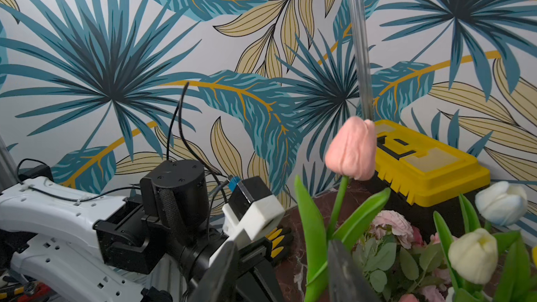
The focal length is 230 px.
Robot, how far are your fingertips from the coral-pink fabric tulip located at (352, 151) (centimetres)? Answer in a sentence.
Measured at the fingertips, my distance to the coral-pink fabric tulip located at (352, 151) is 8.6 centimetres.
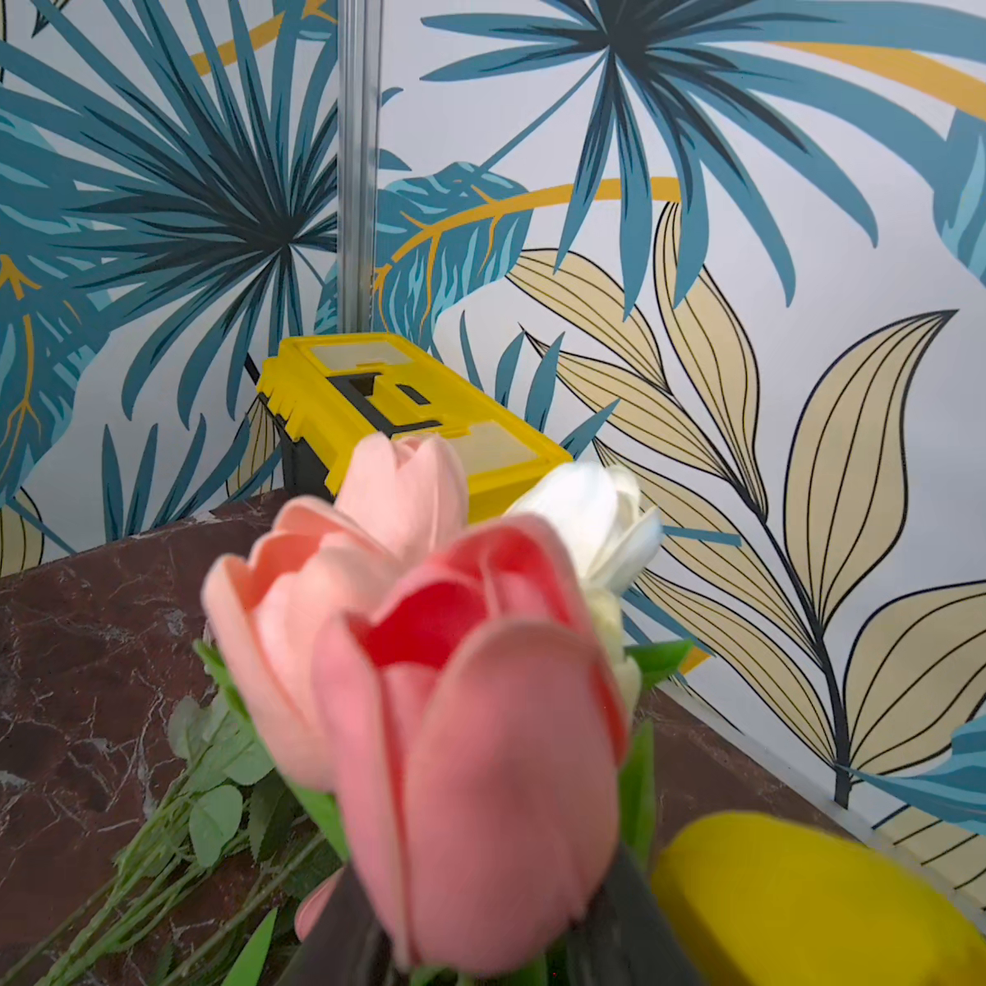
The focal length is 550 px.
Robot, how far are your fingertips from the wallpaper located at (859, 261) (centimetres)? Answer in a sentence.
Measured at the fingertips, my distance to the wallpaper located at (859, 261) is 41.3 centimetres.
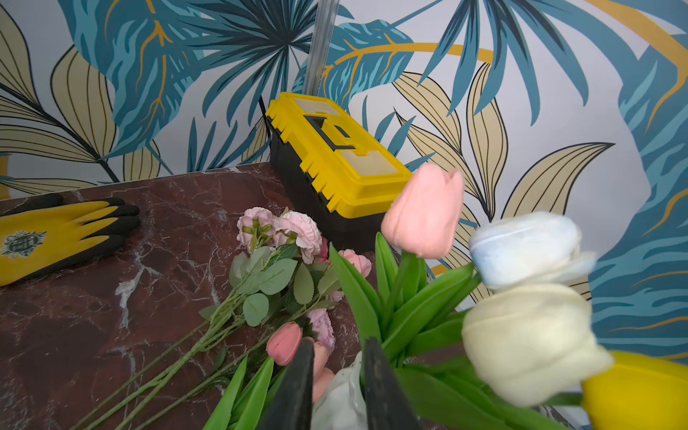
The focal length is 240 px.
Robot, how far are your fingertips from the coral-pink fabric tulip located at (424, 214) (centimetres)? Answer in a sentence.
Measured at the fingertips, my distance to the coral-pink fabric tulip located at (424, 214) is 6.4 centimetres.
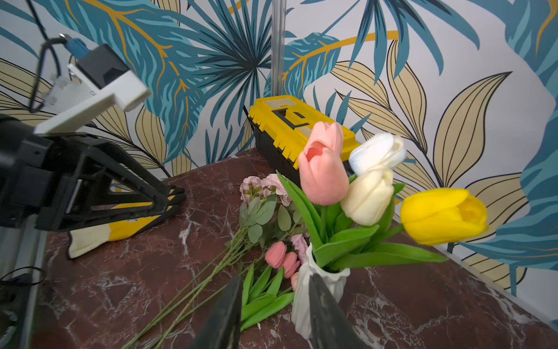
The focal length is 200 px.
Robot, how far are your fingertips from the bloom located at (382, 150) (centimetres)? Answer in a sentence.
Measured at the fingertips, my distance to the bloom located at (382, 150) is 12.1 centimetres.
